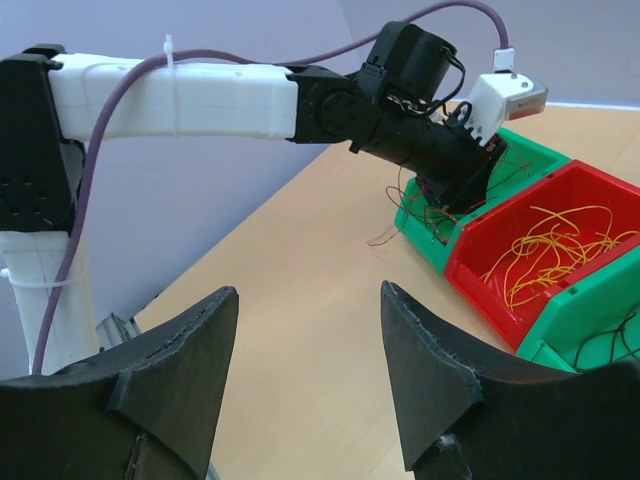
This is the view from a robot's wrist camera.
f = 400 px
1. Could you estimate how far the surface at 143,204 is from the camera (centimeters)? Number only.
69.9
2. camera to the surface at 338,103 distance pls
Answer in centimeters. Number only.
32.4
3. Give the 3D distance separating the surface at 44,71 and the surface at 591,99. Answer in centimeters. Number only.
67.6
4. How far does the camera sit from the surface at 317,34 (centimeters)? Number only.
79.4
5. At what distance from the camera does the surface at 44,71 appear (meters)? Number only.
0.254
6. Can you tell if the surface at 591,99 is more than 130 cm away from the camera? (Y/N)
N
